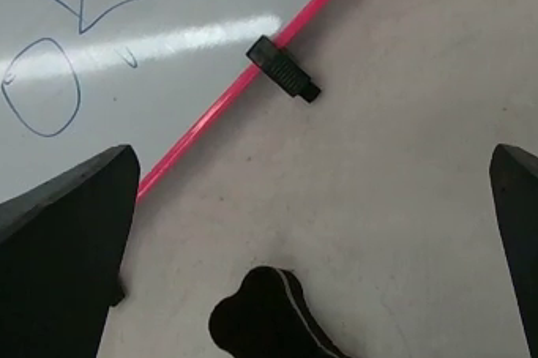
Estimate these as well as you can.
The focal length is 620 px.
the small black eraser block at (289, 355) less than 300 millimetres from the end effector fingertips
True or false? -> true
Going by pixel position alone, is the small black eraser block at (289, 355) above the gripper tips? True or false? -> false
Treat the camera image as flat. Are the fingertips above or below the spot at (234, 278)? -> above
